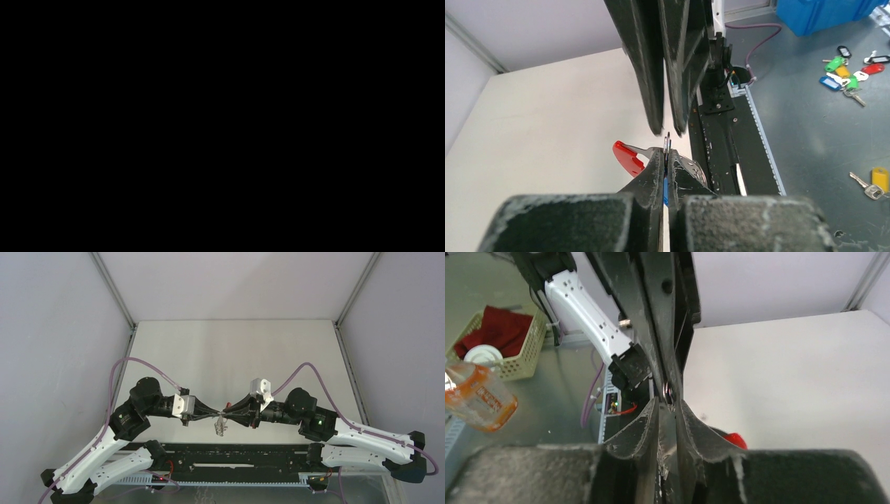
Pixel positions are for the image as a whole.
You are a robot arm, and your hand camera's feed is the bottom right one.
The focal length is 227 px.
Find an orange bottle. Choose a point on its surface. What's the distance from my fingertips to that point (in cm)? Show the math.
Where the fingertips would meet: at (667, 403), depth ≈ 14.9 cm
Orange bottle: at (476, 396), depth ≈ 44.8 cm
Forward = object depth - fingertip depth = 44.8 - 14.9 = 29.9 cm
Right of the fingertips ≈ -38.4 cm
Down from the fingertips ≈ 2.0 cm
Straight-line distance = sqrt(forward^2 + right^2 + down^2) = sqrt(29.9^2 + (-38.4)^2 + 2.0^2) = 48.7 cm
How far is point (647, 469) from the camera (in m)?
0.070
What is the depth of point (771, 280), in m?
0.706
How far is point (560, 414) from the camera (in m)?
0.541
